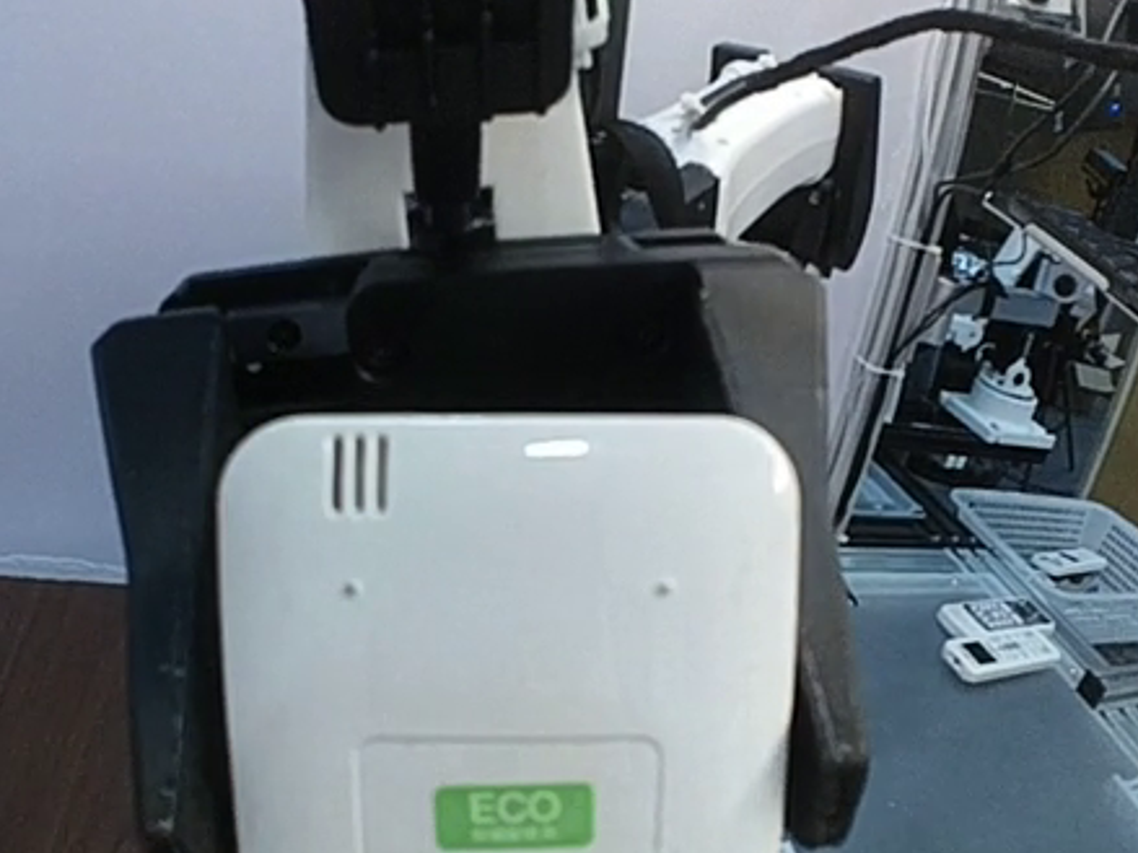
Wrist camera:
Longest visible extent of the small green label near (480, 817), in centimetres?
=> 1.4
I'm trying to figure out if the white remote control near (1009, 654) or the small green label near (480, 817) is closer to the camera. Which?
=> small green label
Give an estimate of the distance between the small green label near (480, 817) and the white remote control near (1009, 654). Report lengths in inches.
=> 30.5
